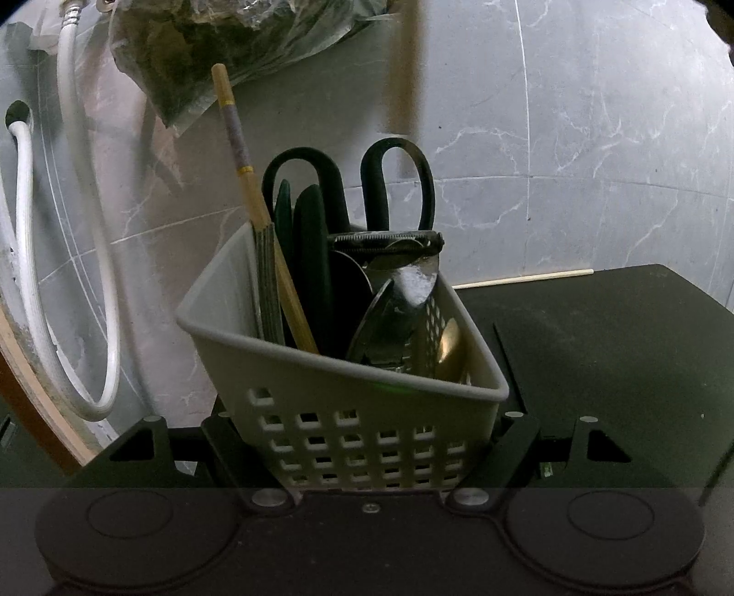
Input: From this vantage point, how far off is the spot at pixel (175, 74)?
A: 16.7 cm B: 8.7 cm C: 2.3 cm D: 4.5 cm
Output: A
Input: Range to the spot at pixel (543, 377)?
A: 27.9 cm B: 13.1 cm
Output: A
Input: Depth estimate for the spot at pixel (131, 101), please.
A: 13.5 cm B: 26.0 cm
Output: B
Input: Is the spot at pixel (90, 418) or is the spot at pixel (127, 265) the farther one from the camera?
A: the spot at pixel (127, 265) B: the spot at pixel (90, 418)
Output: A
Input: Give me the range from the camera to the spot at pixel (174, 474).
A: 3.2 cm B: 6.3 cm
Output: B
